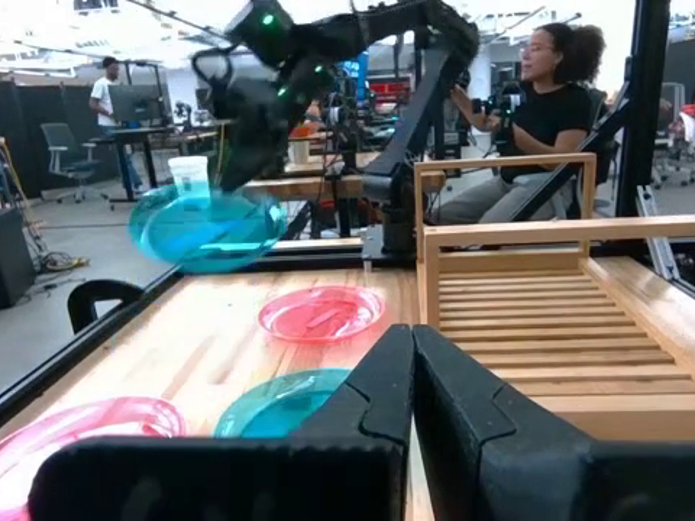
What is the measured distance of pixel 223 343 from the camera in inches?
22.03

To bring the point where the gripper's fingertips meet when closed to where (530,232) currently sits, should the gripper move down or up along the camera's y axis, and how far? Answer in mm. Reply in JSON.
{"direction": "up", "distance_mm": 39}

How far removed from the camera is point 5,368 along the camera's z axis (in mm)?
2412

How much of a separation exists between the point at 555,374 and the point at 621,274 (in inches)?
12.43

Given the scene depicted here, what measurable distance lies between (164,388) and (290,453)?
490mm

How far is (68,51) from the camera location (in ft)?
16.152

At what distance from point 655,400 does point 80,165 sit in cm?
633.0

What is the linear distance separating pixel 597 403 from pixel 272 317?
394 mm

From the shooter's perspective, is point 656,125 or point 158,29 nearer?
point 656,125

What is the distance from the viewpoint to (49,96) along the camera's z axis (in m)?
5.221

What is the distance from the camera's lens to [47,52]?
4.915 m

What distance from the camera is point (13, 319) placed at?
9.929 ft

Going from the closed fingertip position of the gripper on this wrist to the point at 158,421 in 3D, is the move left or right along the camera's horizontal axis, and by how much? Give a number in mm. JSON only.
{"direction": "left", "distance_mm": 184}

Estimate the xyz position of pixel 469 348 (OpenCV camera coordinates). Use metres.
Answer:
(0.133, 0.095, 0.501)

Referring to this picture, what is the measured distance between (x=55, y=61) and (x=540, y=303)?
581.2 centimetres

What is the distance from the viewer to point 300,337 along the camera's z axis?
55.5cm

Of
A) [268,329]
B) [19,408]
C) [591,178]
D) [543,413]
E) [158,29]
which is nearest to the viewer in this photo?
[543,413]

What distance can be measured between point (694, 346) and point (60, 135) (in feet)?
20.089

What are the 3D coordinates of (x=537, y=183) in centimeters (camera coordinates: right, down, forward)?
(45.8, -18.6, 110.2)

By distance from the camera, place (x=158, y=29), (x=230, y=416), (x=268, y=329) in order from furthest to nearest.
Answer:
1. (x=158, y=29)
2. (x=268, y=329)
3. (x=230, y=416)

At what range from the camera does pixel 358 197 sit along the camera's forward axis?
1.832 metres

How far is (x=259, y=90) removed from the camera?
0.547 metres

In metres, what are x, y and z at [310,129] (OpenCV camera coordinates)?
(-0.158, -0.572, 2.067)

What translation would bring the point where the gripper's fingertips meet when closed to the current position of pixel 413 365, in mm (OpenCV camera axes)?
(-4, -1, -26)

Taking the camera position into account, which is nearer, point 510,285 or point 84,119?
point 510,285

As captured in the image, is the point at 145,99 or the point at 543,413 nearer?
the point at 543,413

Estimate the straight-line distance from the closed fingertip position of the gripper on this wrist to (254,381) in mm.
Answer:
398
